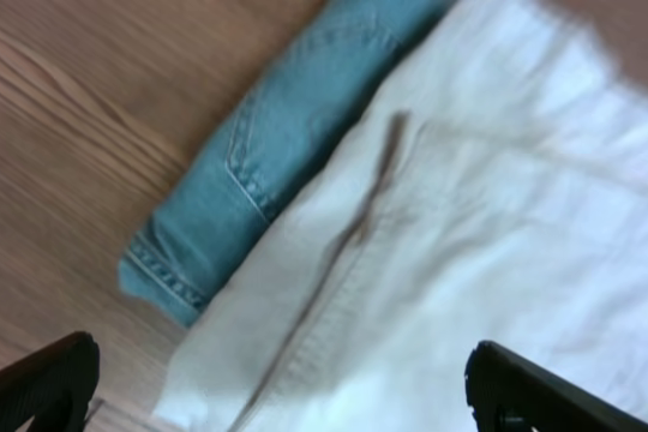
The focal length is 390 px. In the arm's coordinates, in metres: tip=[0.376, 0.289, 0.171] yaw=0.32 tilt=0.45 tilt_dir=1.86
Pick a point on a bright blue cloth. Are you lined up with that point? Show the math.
Bright blue cloth: pixel (269, 148)
Where the gripper would land: (280, 289)
Gap right in the image: about -0.007 m
Gap up in the image: about 0.068 m
Image right, in the arm's axes = (cos(yaw), sin(yaw)) = (cos(0.32), sin(0.32)) = (0.949, 0.315)
Image up, in the arm's axes = (-sin(yaw), cos(yaw)) = (-0.315, 0.949)
Move = gap right * image right + gap up * image up = -0.007 * (0.949, 0.315) + 0.068 * (-0.315, 0.949) = (-0.028, 0.062) m
Target = tip + move = (0.376, 0.289) + (-0.028, 0.062) = (0.348, 0.351) m
Length of the move = sqrt((-0.028)^2 + 0.062^2) = 0.068 m
Lined up (within 0.02 m)? 0.068 >= 0.02, so no
